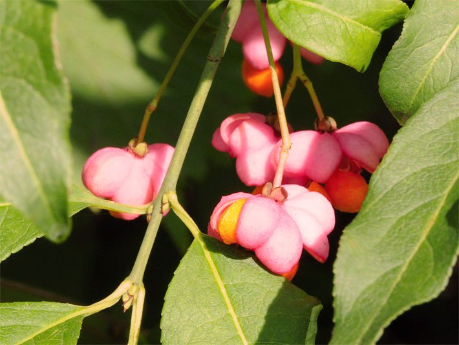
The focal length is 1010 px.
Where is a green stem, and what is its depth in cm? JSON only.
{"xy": [306, 83], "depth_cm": 14.6}
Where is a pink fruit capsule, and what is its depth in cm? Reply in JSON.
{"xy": [127, 175], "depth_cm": 14.6}
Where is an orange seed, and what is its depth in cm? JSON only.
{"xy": [230, 222], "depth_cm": 13.0}
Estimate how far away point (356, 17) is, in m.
0.133
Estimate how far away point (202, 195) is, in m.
0.190
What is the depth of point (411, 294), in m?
0.112
